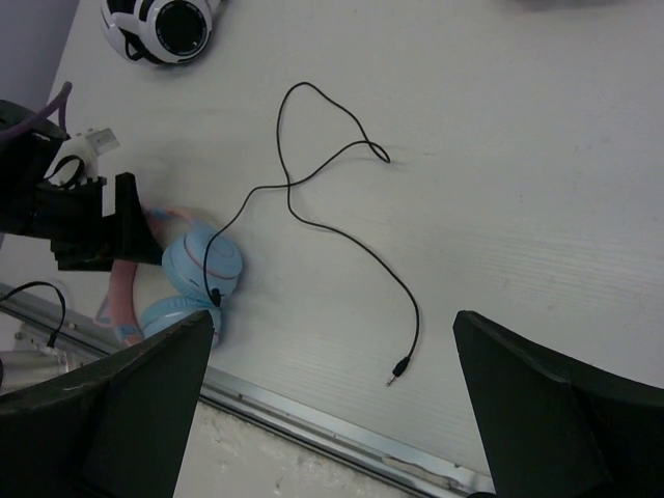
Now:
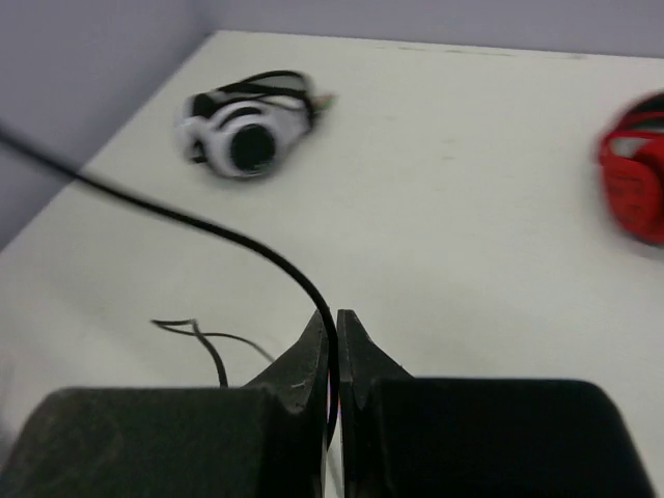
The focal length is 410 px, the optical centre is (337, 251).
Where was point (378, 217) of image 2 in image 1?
[308, 57]
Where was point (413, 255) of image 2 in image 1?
[344, 81]
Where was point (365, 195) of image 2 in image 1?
[294, 41]
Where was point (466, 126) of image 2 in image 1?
out of view
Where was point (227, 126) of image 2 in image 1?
[149, 12]
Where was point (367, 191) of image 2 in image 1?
[294, 36]
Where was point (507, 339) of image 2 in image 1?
[429, 126]
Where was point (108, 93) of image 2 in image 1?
[31, 18]
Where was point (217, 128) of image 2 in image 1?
[140, 18]
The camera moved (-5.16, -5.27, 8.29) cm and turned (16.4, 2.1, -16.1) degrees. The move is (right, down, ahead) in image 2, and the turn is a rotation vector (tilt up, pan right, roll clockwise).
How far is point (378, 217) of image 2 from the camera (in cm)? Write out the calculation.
In image 1: (308, 57)
Lens distortion: small
Without the rotation = (308, 57) rotated by (-16.4, -2.1, 16.1) degrees = (331, 183)
Shift in x = 331 - 378 = -47 px
Pixels from centre = 331 - 337 = -6 px
Depth = (focal length · move right - pixels from centre · move ahead) / shift = (410 · (-5.16) - (-6) · 8.29) / (-47) = (-2115.6 - (-49.74)) / (-47) = -2065.86 / (-47) = 44.0 cm
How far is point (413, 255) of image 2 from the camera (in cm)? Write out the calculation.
In image 1: (344, 81)
Lens distortion: small
Without the rotation = (344, 81) rotated by (-16.4, -2.1, 16.1) degrees = (357, 212)
Shift in x = 357 - 413 = -56 px
Pixels from centre = 357 - 337 = 20 px
Depth = (focal length · move right - pixels from centre · move ahead) / shift = (410 · (-5.16) - 20 · 8.29) / (-56) = (-2115.6 - 165.8) / (-56) = -2281.4 / (-56) = 40.7 cm
